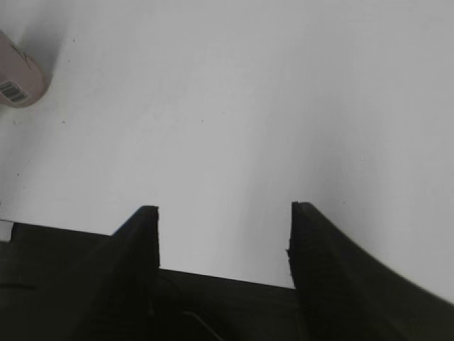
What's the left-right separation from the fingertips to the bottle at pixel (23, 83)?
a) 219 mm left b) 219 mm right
a)

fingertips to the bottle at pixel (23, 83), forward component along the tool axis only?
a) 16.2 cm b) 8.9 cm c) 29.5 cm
c)

